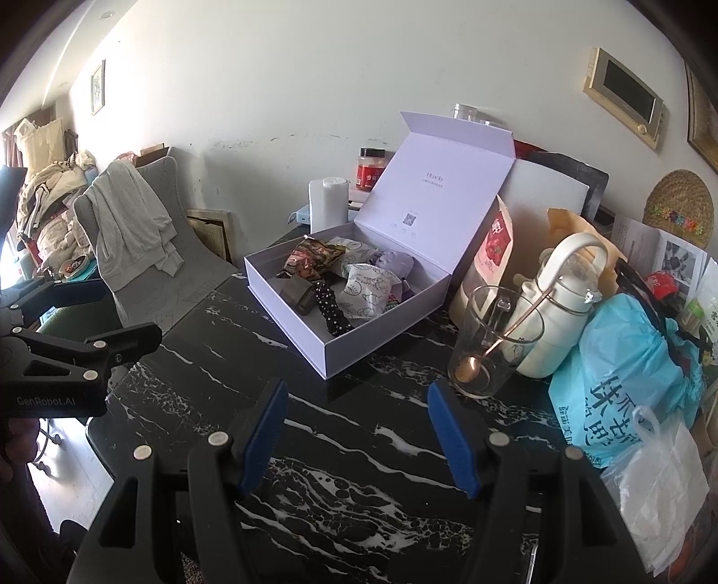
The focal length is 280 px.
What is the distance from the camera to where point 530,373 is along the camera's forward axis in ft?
1.00

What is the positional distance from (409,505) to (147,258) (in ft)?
3.31

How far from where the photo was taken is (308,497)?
21.1 centimetres

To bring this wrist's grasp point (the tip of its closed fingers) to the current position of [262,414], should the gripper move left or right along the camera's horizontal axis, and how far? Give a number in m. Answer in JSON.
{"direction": "left", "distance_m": 0.033}

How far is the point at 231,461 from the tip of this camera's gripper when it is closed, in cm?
7.4

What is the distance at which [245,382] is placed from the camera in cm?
30.3

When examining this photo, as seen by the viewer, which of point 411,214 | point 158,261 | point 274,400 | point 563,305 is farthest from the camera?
point 158,261

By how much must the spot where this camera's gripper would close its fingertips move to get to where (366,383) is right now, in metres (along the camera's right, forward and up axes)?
(0.009, 0.184, -0.048)

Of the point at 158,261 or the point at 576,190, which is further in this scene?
the point at 158,261

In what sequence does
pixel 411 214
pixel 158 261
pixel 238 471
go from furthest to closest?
pixel 158 261, pixel 411 214, pixel 238 471

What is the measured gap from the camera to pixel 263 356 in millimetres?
334

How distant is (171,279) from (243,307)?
2.174ft

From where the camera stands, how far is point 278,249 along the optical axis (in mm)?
433

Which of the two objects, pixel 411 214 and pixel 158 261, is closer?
pixel 411 214

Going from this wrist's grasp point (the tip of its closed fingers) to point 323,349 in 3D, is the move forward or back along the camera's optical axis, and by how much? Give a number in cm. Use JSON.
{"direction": "forward", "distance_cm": 15.4}

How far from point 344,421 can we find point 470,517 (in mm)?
168

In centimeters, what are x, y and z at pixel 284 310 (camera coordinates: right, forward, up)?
(-8.9, 33.1, 0.1)

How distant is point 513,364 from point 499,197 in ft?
0.75

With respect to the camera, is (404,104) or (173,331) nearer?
(173,331)

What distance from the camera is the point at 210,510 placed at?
0.04m

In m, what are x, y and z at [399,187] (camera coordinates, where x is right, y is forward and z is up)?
(0.075, 0.458, 0.221)

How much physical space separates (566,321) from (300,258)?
0.37 metres

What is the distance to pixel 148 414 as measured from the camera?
0.25m

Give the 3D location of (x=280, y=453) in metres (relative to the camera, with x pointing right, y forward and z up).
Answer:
(-0.077, 0.242, -0.142)

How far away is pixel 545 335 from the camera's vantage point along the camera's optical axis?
263mm

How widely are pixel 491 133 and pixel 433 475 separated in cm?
46.1

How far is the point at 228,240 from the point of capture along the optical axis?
1.03 meters
